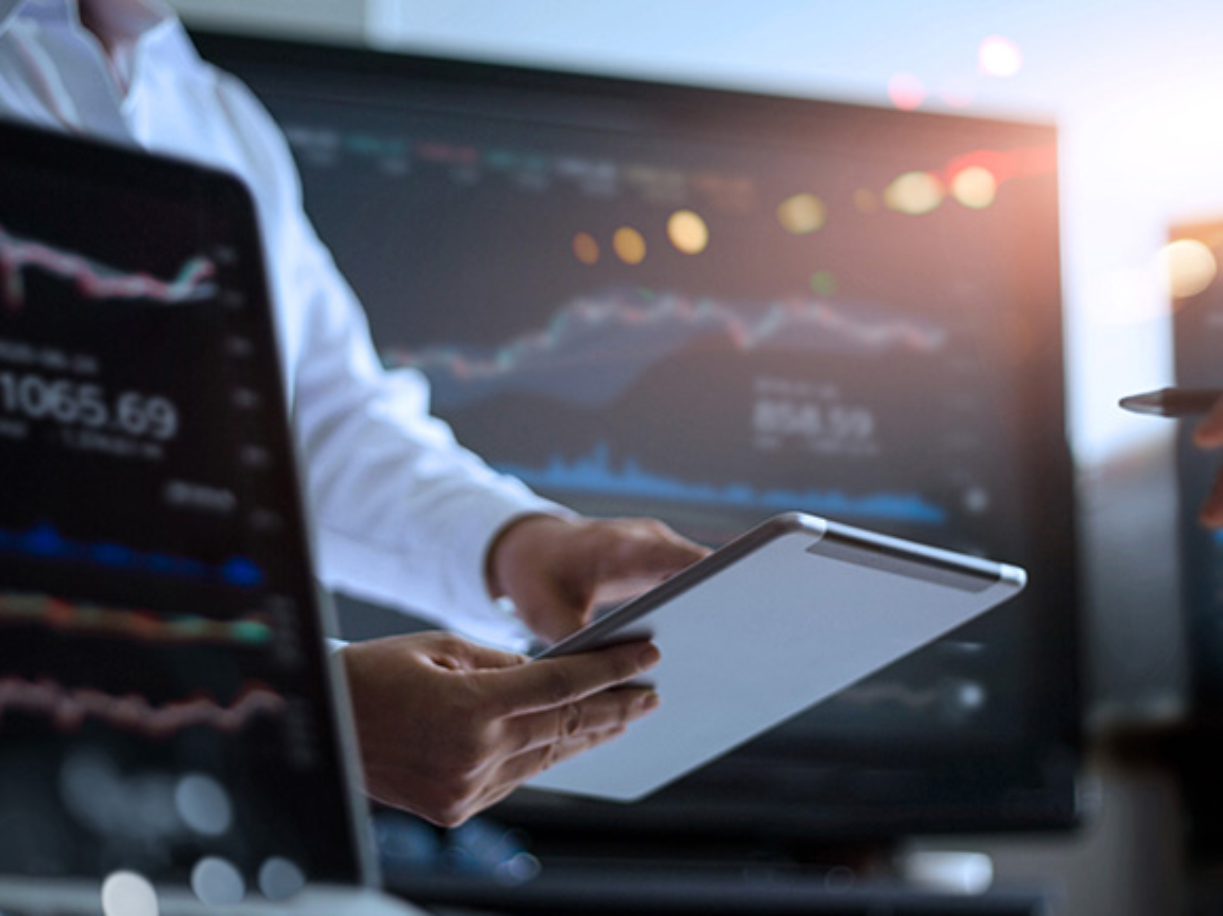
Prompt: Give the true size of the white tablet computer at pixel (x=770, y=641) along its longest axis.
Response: 24.0 centimeters.

